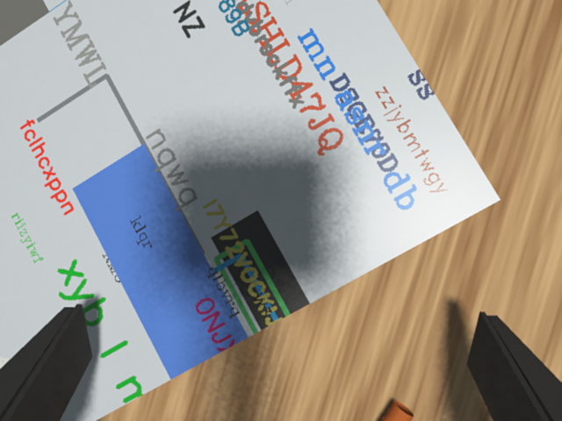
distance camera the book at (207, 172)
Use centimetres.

12.7 cm.

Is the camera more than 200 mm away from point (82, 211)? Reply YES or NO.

NO.

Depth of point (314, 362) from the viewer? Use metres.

0.143 m.

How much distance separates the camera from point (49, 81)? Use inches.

5.3 in.

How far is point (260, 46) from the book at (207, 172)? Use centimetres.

3.6 cm.

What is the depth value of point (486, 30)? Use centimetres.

13.8 cm.

